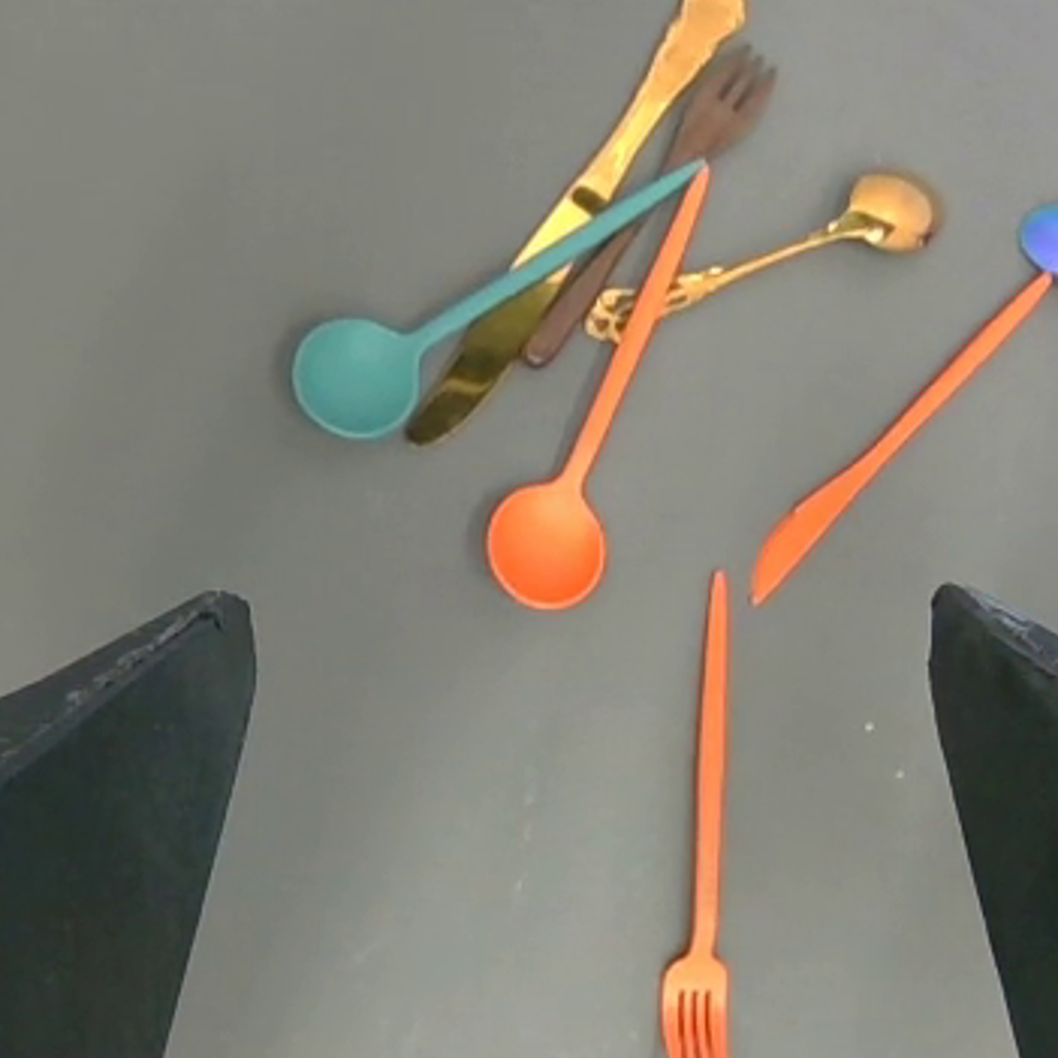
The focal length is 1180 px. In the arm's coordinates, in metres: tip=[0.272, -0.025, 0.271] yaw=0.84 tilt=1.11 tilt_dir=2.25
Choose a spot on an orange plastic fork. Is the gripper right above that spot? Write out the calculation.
Orange plastic fork: pixel (703, 947)
Going straight down, the gripper lands at: (363, 681)
Gap right in the image ≈ 0.118 m
Gap up in the image ≈ -0.089 m
Image right, in the arm's axes = (cos(yaw), sin(yaw)) = (cos(0.84), sin(0.84)) = (0.667, 0.745)
Image up, in the arm's axes = (-sin(yaw), cos(yaw)) = (-0.745, 0.667)
Move = gap right × image right + gap up × image up = 0.118 × (0.667, 0.745) + (-0.089) × (-0.745, 0.667) = (0.145, 0.029) m
New position = tip + move = (0.272, -0.025) + (0.145, 0.029) = (0.417, 0.004) m
Length of the move = √(0.145² + 0.029²) = 0.148 m
Lined up (within 0.02 m)? 0.148 ≥ 0.02, so no
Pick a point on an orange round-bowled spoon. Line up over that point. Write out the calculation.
Orange round-bowled spoon: pixel (544, 547)
Going straight down, the gripper lands at: (363, 681)
Gap right in the image ≈ 0.060 m
Gap up in the image ≈ 0.046 m
Image right, in the arm's axes = (cos(yaw), sin(yaw)) = (cos(0.84), sin(0.84)) = (0.667, 0.745)
Image up, in the arm's axes = (-sin(yaw), cos(yaw)) = (-0.745, 0.667)
Move = gap right × image right + gap up × image up = 0.060 × (0.667, 0.745) + 0.046 × (-0.745, 0.667) = (0.006, 0.075) m
New position = tip + move = (0.272, -0.025) + (0.006, 0.075) = (0.278, 0.050) m
Length of the move = √(0.006² + 0.075²) = 0.075 m
Already lined up (within 0.02 m)? 0.075 ≥ 0.02, so no
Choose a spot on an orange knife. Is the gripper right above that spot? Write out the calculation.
Orange knife: pixel (896, 435)
Going straight down, the gripper lands at: (363, 681)
Gap right in the image ≈ 0.200 m
Gap up in the image ≈ 0.095 m
Image right, in the arm's axes = (cos(yaw), sin(yaw)) = (cos(0.84), sin(0.84)) = (0.667, 0.745)
Image up, in the arm's axes = (-sin(yaw), cos(yaw)) = (-0.745, 0.667)
Move = gap right × image right + gap up × image up = 0.200 × (0.667, 0.745) + 0.095 × (-0.745, 0.667) = (0.063, 0.212) m
New position = tip + move = (0.272, -0.025) + (0.063, 0.212) = (0.335, 0.187) m
Length of the move = √(0.063² + 0.212²) = 0.221 m
Lined up (within 0.02 m)? 0.221 ≥ 0.02, so no
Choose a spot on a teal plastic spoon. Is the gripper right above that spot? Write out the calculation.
Teal plastic spoon: pixel (354, 375)
Going straight down, the gripper lands at: (363, 681)
Gap right in the image ≈ -0.008 m
Gap up in the image ≈ 0.100 m
Image right, in the arm's axes = (cos(yaw), sin(yaw)) = (cos(0.84), sin(0.84)) = (0.667, 0.745)
Image up, in the arm's axes = (-sin(yaw), cos(yaw)) = (-0.745, 0.667)
Move = gap right × image right + gap up × image up = -0.008 × (0.667, 0.745) + 0.100 × (-0.745, 0.667) = (-0.080, 0.061) m
New position = tip + move = (0.272, -0.025) + (-0.080, 0.061) = (0.192, 0.036) m
Length of the move = √((-0.080)² + 0.061²) = 0.101 m
Lined up (within 0.02 m)? 0.101 ≥ 0.02, so no
